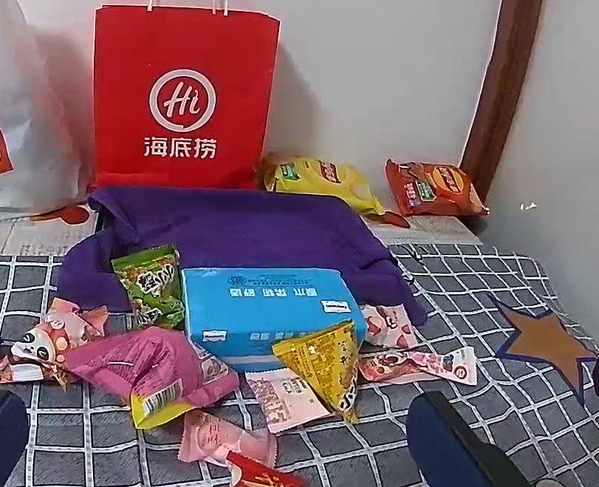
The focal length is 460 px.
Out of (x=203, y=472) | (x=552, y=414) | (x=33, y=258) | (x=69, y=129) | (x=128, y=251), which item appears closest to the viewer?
(x=203, y=472)

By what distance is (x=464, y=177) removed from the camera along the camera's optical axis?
0.824m

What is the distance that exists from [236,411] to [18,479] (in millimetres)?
179

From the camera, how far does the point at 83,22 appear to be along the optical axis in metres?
0.528

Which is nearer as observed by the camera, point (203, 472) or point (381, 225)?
point (203, 472)

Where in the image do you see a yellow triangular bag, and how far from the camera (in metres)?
(326, 369), 0.352 metres

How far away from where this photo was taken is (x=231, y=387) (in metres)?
0.354

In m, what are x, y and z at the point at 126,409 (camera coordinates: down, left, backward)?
(0.130, 0.132, -0.319)

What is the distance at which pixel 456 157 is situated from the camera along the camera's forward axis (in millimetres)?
884

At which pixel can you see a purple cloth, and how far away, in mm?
[241, 232], 584 mm

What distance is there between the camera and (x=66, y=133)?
1.753 ft

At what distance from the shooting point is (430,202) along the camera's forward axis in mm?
765

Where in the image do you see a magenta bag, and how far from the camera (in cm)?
(153, 369), 30.3 cm

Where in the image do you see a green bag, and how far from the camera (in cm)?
(149, 287), 36.3 cm

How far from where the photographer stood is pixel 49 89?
1.607 feet

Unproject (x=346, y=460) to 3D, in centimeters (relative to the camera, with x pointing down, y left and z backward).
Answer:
(16.2, -4.1, -31.7)

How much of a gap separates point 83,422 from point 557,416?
45.5 centimetres

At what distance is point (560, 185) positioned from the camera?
69.4 centimetres

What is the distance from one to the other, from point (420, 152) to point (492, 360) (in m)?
0.488

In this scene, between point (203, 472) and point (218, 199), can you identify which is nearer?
point (203, 472)

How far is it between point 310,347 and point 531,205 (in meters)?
0.608

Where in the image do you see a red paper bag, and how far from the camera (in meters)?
(186, 99), 0.549 meters

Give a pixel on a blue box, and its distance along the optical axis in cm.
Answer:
(275, 317), 37.3 cm
